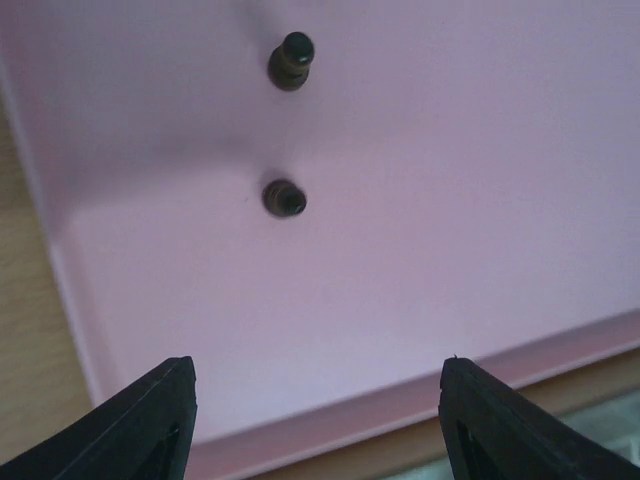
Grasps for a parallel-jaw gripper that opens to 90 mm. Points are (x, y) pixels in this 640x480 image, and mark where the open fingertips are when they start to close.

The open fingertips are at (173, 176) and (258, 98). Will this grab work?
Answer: No

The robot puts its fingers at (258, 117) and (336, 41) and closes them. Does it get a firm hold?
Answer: Yes

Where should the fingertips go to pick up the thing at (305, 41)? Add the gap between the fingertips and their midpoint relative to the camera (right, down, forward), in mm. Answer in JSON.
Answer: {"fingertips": [[243, 38], [329, 97]], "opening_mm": 37, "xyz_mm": [-11, -65, 146]}

